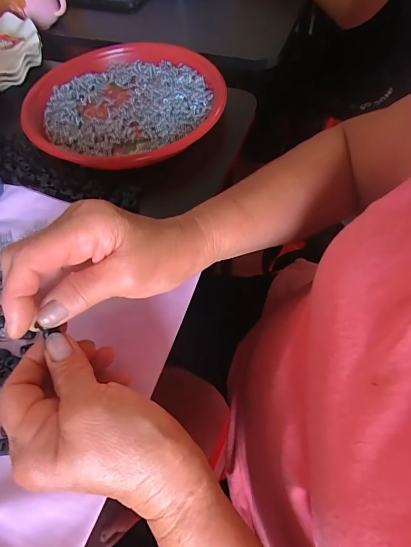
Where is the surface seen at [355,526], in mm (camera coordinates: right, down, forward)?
(70, 118, 172)

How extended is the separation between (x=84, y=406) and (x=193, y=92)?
0.381m

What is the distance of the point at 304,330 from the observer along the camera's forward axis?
0.265 m

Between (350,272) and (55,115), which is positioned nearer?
(350,272)

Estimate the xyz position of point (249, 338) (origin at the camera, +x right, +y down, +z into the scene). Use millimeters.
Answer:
(55, 82, 447)

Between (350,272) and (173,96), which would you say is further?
(173,96)

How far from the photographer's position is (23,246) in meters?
0.188

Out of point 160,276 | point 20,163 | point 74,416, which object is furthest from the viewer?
point 20,163

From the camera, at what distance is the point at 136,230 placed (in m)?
0.205

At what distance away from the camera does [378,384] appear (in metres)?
0.190

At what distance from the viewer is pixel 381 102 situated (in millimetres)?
700

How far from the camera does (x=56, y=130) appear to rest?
1.286ft

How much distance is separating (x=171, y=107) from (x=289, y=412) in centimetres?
34.8

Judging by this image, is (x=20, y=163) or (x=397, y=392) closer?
(x=397, y=392)

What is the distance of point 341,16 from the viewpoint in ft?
1.731

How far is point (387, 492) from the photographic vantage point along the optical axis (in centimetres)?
16.7

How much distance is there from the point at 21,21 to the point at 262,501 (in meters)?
0.684

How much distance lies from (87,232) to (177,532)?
16.5cm

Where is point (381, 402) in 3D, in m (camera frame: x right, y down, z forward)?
(0.089, 0.065, 0.185)

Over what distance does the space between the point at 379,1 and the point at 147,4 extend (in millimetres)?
378

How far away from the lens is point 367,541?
0.543 feet

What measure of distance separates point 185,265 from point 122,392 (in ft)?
0.292

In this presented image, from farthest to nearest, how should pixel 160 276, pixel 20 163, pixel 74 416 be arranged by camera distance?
pixel 20 163
pixel 160 276
pixel 74 416
